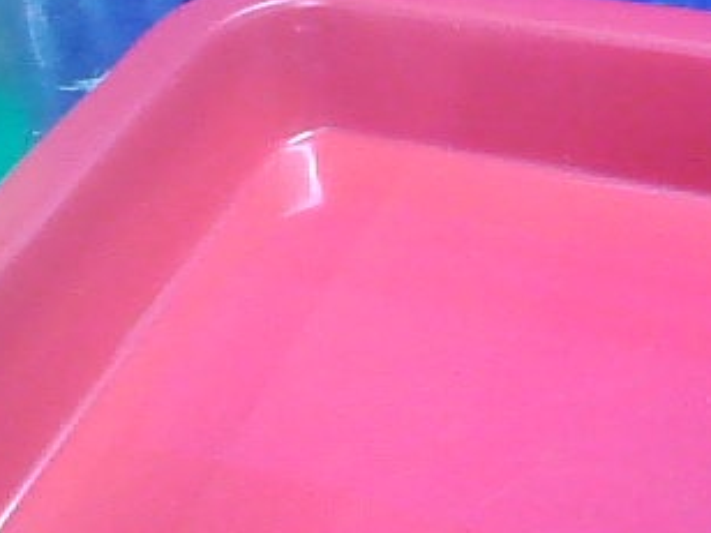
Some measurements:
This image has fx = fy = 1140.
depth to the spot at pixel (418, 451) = 186 mm
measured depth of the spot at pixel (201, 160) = 224 mm
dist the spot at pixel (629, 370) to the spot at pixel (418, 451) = 39 mm
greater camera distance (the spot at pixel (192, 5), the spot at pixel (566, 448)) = The spot at pixel (192, 5)
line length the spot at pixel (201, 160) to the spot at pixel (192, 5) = 34 mm
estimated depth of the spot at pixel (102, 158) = 205 mm
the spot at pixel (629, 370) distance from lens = 192 mm
